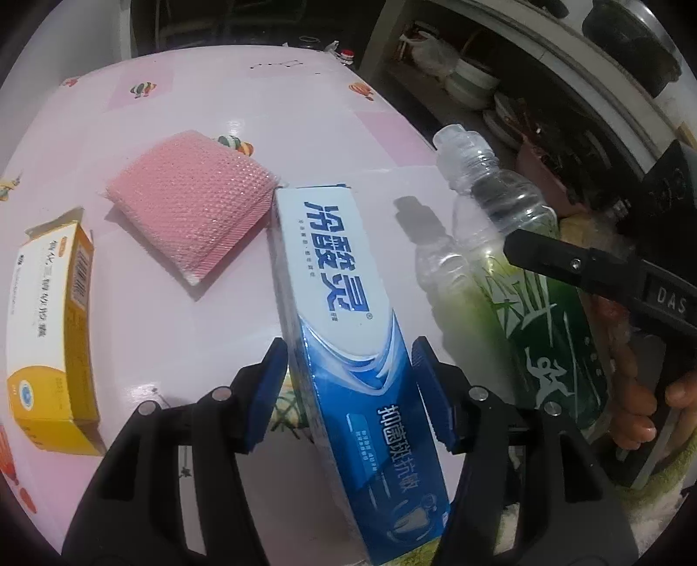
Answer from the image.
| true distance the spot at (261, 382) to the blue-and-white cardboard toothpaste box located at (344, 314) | 4.8cm |
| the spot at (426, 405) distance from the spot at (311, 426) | 5.7cm |
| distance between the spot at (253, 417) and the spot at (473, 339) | 15.4cm |
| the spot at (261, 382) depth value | 8.2cm |
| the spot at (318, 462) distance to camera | 11.2cm |
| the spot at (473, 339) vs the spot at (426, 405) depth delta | 7.9cm |
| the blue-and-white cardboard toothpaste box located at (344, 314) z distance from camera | 11.5cm |
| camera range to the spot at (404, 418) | 9.8cm |
